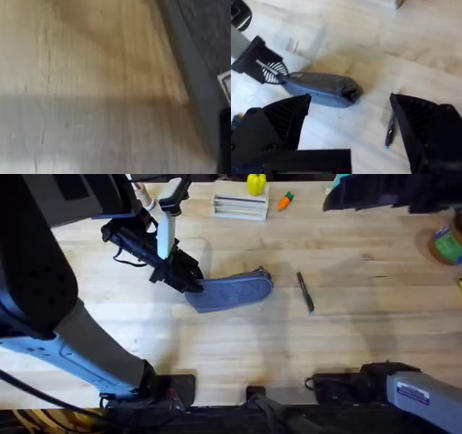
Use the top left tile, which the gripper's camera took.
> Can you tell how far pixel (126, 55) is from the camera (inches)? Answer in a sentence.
The camera sees pixel (126, 55) at a depth of 10.0 inches.
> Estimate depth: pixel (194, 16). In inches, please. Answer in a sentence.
The depth of pixel (194, 16) is 8.4 inches.
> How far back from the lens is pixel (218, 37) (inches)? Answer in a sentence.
Pixel (218, 37) has a depth from the camera of 8.1 inches.
